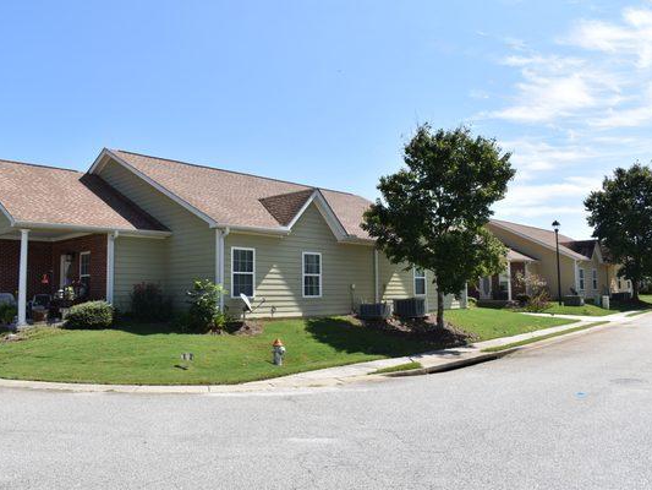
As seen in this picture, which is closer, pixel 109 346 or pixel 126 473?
pixel 126 473

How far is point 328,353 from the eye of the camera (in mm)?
15985

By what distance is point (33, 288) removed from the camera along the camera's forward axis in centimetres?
2168

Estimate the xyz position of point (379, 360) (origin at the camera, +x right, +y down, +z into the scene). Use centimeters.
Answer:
(143, 308, 1528)

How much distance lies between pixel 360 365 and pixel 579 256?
34527mm

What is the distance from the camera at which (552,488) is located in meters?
5.26

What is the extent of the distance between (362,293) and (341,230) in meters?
2.96

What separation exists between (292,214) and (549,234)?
128 feet

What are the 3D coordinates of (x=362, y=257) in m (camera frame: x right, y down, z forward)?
(1.47, 0.52, 23.04)

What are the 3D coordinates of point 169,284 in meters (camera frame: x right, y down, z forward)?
(-5.41, 1.37, 19.80)

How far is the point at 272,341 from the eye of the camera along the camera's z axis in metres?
16.3

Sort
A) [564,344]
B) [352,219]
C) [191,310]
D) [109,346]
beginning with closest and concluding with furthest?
[109,346] → [191,310] → [564,344] → [352,219]

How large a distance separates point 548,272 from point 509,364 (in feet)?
100

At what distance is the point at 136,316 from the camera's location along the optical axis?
60.2ft

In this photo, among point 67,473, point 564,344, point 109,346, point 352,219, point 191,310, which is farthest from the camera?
point 352,219

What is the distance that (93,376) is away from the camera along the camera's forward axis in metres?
11.7

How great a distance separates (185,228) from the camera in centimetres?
1928

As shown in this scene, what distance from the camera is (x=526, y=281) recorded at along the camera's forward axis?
3591 centimetres

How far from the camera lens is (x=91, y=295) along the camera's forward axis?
1922 centimetres

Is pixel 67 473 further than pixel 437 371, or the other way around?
pixel 437 371

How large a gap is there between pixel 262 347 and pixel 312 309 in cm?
527

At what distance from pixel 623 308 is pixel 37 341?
39.8 metres

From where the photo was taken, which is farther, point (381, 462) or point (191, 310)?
point (191, 310)
